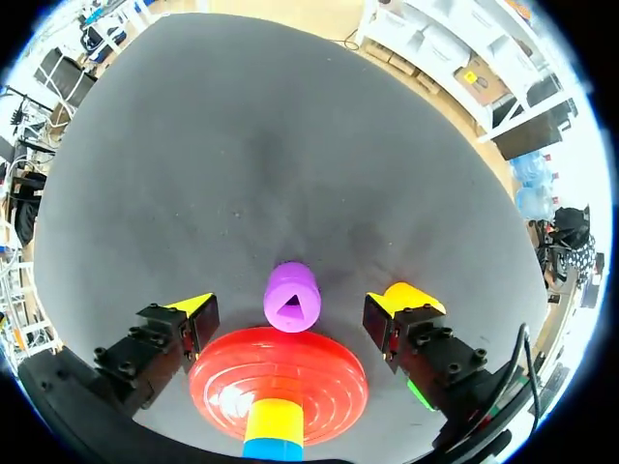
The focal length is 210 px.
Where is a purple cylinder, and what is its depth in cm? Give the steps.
Location: (291, 295)
Endpoints: (264, 297), (319, 297)
Span in the image = 319 - 264 = 55 px
True span ~ 2.8 cm
Distance = focal length * true span / span in the image = 210 * 2.8 / 55 = 10.7 cm
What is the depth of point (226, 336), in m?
0.14
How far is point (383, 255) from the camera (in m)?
0.15
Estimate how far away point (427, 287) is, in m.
0.15
